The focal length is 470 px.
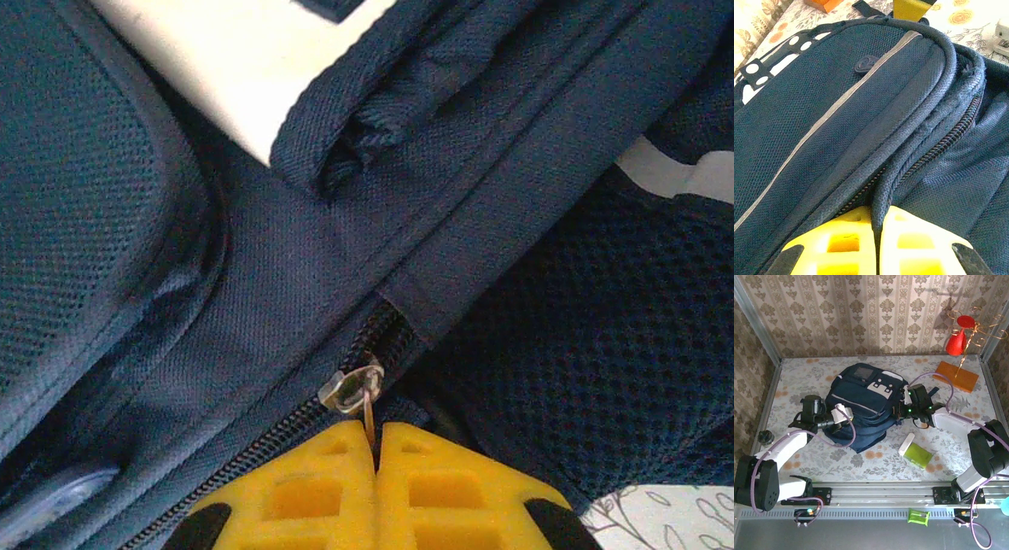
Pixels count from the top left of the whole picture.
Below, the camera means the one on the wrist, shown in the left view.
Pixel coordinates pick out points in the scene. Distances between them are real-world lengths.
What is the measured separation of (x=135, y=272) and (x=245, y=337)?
2.6 cm

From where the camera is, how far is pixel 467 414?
4.07 inches

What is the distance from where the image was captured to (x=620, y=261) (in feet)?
0.349

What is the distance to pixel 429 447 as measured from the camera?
0.260 ft

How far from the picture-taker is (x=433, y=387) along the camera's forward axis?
0.108 metres

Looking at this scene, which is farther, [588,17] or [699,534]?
[699,534]

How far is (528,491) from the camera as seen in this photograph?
0.065m

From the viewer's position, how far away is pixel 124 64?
105 mm

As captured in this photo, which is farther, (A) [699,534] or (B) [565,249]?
(A) [699,534]

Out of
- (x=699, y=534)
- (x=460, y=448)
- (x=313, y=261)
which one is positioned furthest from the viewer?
(x=699, y=534)

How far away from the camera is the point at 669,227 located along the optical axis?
104mm

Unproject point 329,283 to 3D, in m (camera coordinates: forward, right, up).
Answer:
(0.098, -0.008, -0.002)

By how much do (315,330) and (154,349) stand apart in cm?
3.8

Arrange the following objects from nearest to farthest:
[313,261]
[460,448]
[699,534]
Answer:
1. [460,448]
2. [313,261]
3. [699,534]

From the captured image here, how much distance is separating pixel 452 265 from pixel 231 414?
5.6 cm

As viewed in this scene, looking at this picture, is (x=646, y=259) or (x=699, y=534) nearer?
(x=646, y=259)

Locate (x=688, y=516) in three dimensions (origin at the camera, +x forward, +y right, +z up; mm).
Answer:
(138, 95, -72)

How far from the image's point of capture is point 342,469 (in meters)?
0.072

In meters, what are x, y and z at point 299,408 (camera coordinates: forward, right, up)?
(0.101, -0.015, -0.029)

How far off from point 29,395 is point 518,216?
10.3 centimetres

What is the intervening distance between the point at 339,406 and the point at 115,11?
0.114 metres

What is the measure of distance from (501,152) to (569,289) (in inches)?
1.47

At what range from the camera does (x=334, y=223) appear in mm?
100
